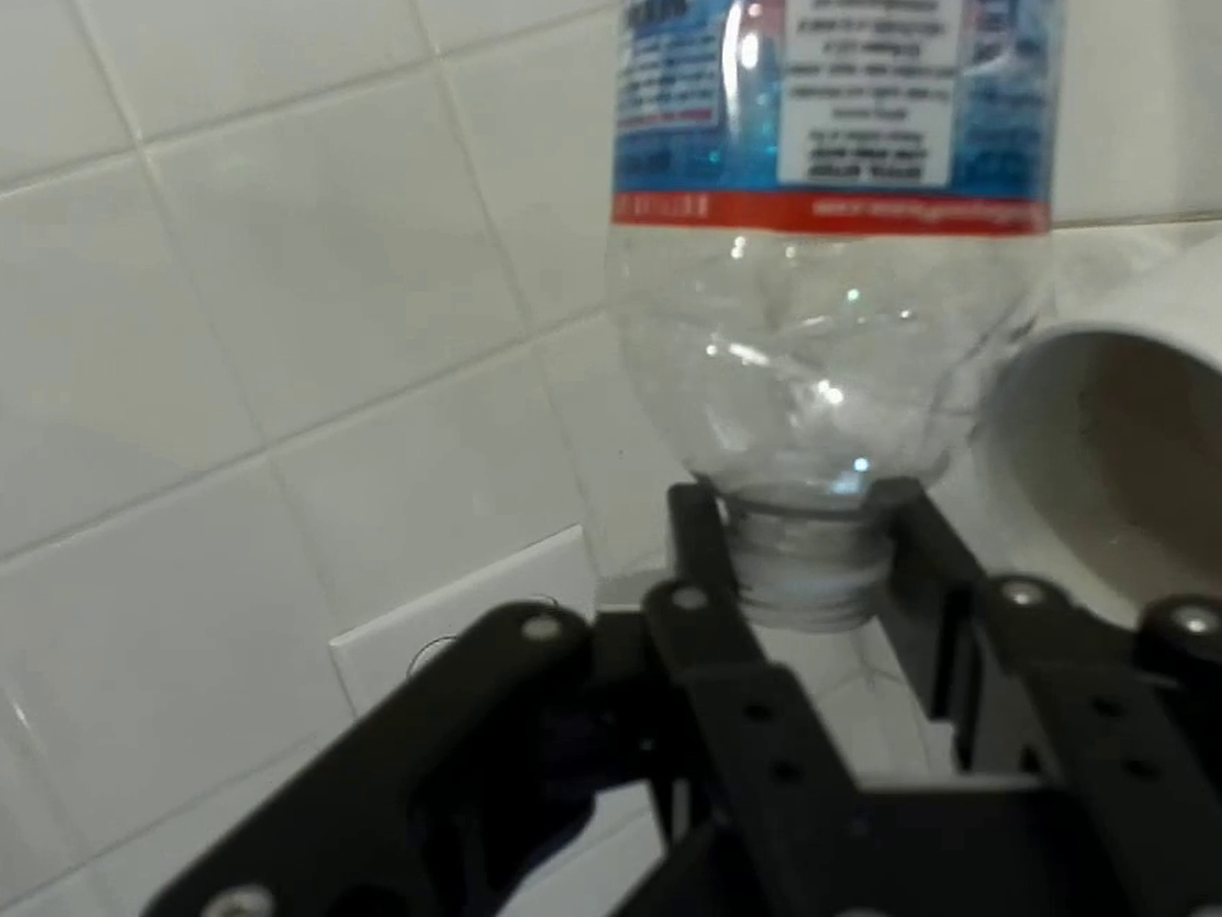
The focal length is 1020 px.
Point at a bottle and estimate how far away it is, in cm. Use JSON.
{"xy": [839, 39], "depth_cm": 12.6}
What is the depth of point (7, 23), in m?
0.318
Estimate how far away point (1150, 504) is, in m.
0.235
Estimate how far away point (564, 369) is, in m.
0.409
